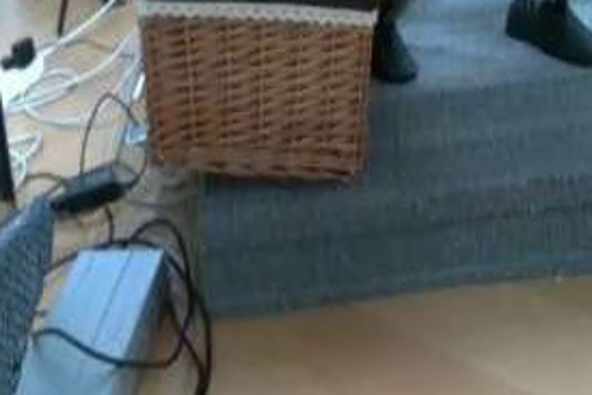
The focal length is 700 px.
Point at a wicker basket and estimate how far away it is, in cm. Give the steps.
Location: (253, 83)
Edges: (141, 32), (372, 32)
Size in the image = 372 - 141 = 231 px
Physical size ~ 29.4 cm
Distance from the camera = focal length * physical size / size in the image = 700 * 29.4 / 231 = 89.1 cm
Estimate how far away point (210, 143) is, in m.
0.95
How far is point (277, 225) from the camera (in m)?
0.94
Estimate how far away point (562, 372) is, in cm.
84.7
